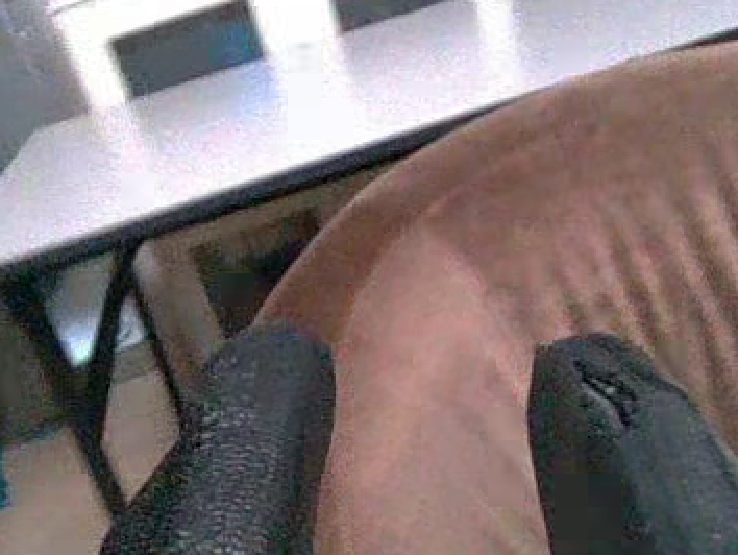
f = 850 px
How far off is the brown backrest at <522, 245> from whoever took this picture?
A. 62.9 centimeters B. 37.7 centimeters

A

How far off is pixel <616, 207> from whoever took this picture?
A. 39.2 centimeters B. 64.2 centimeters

B

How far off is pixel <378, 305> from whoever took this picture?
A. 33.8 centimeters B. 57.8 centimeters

B

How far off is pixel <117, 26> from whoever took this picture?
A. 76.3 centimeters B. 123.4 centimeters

B

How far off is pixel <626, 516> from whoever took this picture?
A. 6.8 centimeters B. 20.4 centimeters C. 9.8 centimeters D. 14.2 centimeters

A

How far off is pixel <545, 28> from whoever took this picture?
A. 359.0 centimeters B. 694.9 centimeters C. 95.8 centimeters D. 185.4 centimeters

C

